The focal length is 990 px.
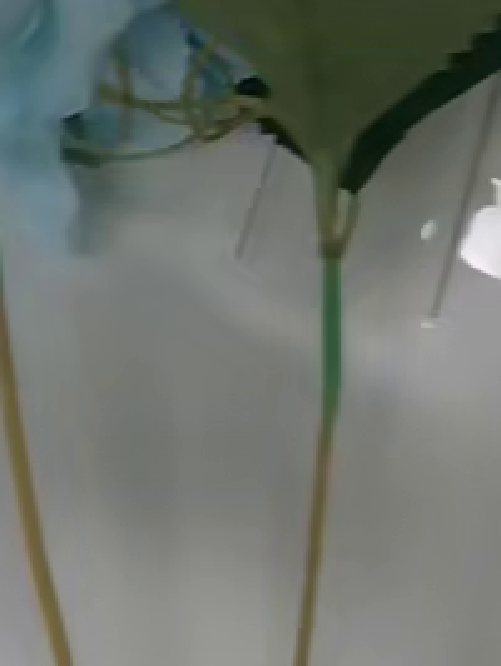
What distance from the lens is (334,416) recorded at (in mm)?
239

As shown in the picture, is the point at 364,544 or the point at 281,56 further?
the point at 364,544

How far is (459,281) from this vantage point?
0.248 m

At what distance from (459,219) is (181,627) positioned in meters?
0.123

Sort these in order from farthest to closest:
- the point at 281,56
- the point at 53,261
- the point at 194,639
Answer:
the point at 53,261
the point at 194,639
the point at 281,56

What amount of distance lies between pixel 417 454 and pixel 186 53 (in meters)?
0.106

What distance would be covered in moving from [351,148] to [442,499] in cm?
8.8

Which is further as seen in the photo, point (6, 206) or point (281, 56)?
point (6, 206)

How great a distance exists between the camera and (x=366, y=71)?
18.2cm

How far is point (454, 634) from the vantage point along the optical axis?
225mm

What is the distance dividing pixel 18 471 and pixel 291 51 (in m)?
0.117

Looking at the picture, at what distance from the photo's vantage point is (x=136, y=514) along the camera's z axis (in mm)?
233

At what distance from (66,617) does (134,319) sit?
7.2cm

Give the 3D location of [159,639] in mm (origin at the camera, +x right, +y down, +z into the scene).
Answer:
(-21, 71, 226)

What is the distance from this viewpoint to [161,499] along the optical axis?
0.234 metres

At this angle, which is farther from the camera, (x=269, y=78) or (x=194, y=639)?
(x=194, y=639)

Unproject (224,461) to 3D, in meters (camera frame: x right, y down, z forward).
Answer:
(-0.006, 0.031, 0.236)

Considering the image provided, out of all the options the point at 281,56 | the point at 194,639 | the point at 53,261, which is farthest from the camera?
the point at 53,261

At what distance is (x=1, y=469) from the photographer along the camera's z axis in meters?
0.236

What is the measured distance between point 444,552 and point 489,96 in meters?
0.122

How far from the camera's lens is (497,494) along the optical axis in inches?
9.19

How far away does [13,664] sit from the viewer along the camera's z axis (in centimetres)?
22.4

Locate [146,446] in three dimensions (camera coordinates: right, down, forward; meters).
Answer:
(-0.024, 0.027, 0.237)
